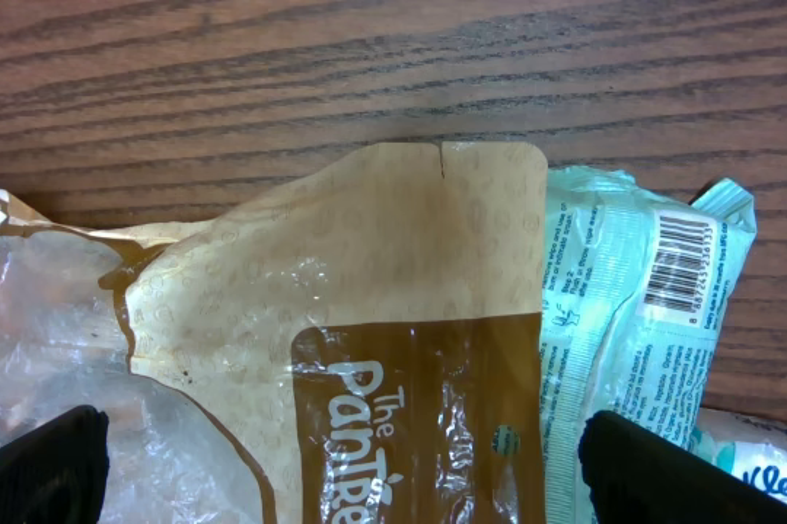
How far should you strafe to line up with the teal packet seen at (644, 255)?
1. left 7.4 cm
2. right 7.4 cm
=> 2
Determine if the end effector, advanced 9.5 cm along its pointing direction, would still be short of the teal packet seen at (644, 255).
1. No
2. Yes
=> 1
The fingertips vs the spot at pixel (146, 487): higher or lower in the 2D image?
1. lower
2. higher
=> 2
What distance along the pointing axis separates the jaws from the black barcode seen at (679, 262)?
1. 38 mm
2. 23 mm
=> 1
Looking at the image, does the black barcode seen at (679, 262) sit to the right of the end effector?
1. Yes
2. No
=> 1
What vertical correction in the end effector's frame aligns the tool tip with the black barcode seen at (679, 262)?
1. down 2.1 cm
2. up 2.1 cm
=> 2
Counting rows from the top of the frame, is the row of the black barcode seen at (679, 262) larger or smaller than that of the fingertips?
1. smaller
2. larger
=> 1
